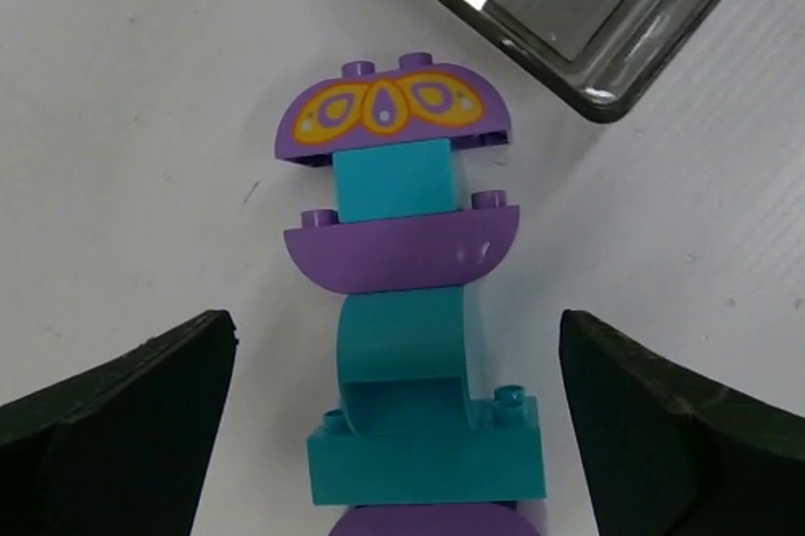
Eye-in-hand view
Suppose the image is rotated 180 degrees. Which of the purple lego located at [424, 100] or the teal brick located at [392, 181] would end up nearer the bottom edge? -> the purple lego
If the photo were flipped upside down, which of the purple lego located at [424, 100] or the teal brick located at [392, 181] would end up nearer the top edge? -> the teal brick
